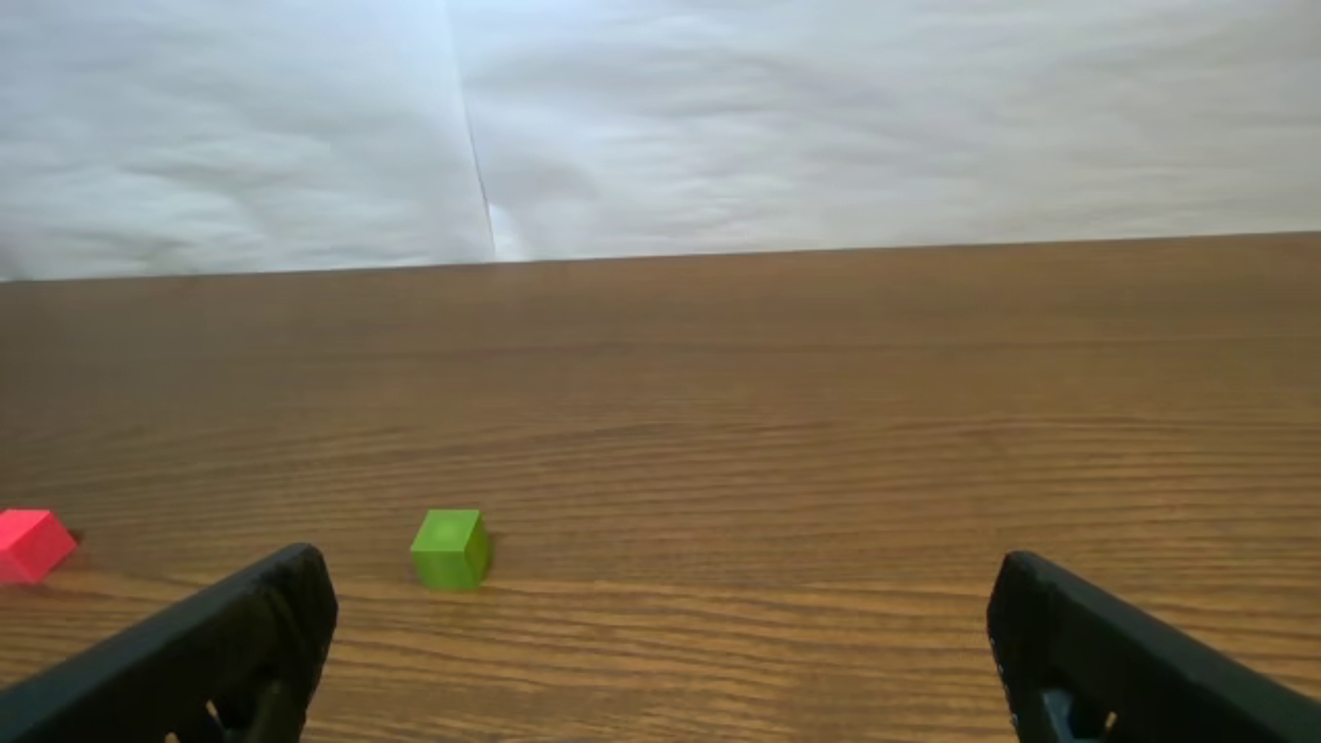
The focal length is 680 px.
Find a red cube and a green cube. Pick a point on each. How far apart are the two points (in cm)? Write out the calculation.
Red cube: pixel (38, 543), depth: about 34.4 cm
Green cube: pixel (450, 545), depth: about 30.9 cm
Gap in the image plane: about 22.4 cm
Depth gap = 34.4 - 30.9 = 3.5 cm
Straight-line distance = sqrt(gap in the image plane^2 + depth gap^2) = sqrt(22.4^2 + 3.5^2) = 22.7 cm
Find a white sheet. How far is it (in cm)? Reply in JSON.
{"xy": [236, 131], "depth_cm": 61.1}
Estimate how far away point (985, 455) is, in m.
0.37
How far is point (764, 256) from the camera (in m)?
0.62
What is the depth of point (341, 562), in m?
0.34
